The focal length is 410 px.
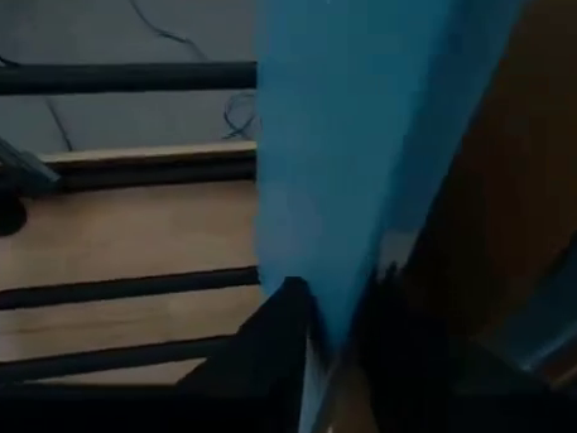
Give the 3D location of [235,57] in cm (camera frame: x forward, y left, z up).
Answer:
(116.2, 15.0, 44.9)

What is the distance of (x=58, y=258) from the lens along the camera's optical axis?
306 millimetres

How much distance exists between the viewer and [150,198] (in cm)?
32.6

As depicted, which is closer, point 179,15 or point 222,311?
point 222,311

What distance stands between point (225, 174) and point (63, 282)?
145mm

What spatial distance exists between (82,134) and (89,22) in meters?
0.335

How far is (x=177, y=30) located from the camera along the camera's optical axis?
1.154 metres

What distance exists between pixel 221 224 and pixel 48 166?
0.135 m

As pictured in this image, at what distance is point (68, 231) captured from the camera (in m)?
0.310

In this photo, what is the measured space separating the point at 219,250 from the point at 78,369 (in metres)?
0.125

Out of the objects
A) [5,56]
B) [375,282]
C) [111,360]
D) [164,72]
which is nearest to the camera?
[375,282]

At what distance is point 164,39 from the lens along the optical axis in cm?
114.2

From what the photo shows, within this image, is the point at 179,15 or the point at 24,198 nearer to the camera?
the point at 24,198

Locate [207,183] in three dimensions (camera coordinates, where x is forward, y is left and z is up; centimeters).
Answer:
(33.5, 6.6, 2.7)

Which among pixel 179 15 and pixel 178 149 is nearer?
pixel 178 149

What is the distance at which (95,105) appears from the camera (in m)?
1.057

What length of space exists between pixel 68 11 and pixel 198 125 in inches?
18.92

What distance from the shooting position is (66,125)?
1032 mm

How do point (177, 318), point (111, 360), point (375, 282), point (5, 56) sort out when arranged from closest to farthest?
point (375, 282) → point (111, 360) → point (177, 318) → point (5, 56)

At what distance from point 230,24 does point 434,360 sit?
127.5 cm

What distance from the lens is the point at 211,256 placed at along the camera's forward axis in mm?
321

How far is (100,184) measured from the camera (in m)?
0.312

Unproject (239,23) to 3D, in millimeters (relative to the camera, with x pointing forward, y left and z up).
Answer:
(1190, 142, 559)
